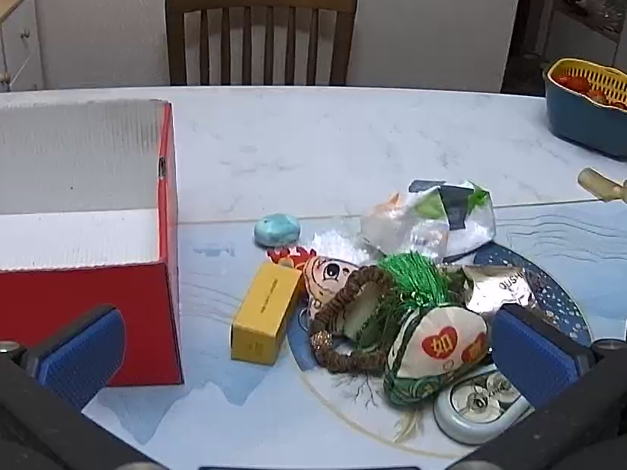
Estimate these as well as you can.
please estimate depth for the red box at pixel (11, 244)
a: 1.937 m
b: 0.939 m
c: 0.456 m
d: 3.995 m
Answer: c
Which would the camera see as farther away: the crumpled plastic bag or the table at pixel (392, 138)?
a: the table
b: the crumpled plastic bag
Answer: a
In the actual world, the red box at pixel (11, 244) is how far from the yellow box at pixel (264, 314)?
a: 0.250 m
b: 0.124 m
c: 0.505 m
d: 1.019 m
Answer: a
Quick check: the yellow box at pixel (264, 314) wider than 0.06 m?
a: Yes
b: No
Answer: b
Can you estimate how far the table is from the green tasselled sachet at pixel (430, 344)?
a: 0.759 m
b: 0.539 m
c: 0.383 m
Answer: c
